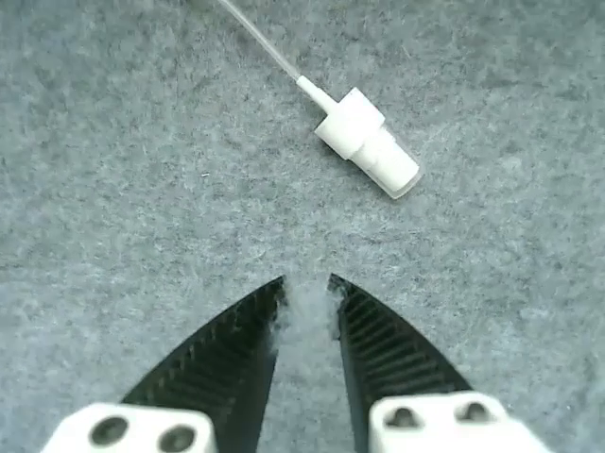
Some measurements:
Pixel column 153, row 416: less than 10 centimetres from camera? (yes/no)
yes
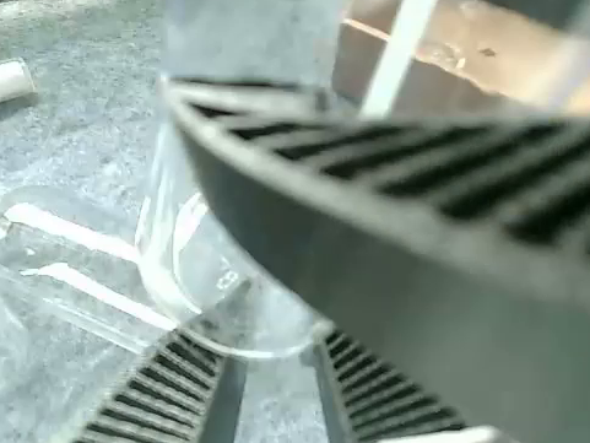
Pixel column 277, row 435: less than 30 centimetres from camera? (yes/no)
yes
